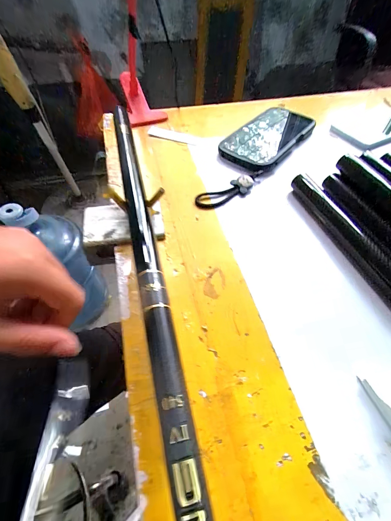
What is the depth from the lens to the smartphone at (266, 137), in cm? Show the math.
Opposite edges: (218, 152), (315, 121)
Physical size across the view ≈ 14.6 cm
Size in the image = √((315 − 218)² + (152 − 121)²) = 102 px
Focal length ≈ 270 px
Distance from the camera = focal length × physical size ÷ size in the image = 270 × 14.6 ÷ 102 = 38.6 cm
